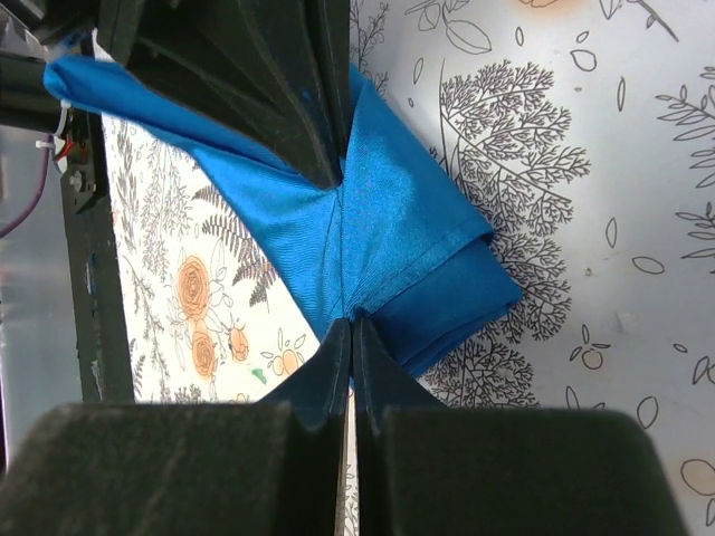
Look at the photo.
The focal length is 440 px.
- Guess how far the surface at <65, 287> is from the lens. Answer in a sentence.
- The surface at <65, 287> sits about 45.2 centimeters away.
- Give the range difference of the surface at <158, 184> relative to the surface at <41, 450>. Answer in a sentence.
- I'd say 26.9 centimeters.
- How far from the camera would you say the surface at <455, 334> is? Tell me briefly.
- About 13.9 centimeters from the camera.
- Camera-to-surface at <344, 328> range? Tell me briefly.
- 13.2 centimeters, roughly.
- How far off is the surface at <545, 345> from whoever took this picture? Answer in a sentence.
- I'd say 13.1 centimeters.
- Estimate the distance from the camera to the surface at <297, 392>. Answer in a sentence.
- It's about 8.5 centimeters away.
